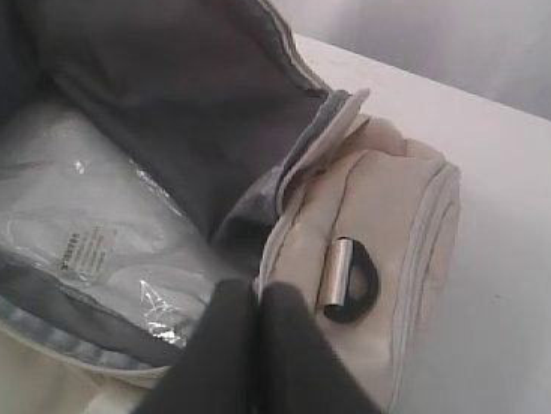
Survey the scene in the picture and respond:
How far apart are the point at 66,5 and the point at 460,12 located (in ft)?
1.418

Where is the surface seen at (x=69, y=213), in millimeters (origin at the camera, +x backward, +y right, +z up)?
(-499, -139, -4)

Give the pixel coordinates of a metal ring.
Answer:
[347,279]

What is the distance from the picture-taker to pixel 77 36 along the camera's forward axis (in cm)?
55.1

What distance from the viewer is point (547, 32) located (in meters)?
0.760

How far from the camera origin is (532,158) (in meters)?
0.708

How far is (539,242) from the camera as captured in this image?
637 mm

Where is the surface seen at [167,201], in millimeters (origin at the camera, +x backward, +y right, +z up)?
(-526, -77, 4)

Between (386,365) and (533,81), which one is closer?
(386,365)

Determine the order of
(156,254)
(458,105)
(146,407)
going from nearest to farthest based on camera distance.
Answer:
(146,407)
(156,254)
(458,105)

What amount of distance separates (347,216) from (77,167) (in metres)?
0.208

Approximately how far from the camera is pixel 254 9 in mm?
536

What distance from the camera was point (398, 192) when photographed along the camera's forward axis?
45.1 cm

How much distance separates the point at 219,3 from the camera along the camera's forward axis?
54.6 centimetres

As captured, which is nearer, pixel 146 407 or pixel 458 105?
pixel 146 407

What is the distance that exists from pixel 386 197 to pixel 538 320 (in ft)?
0.684

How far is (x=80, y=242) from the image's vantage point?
1.590 feet

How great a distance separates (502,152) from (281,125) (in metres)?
0.254
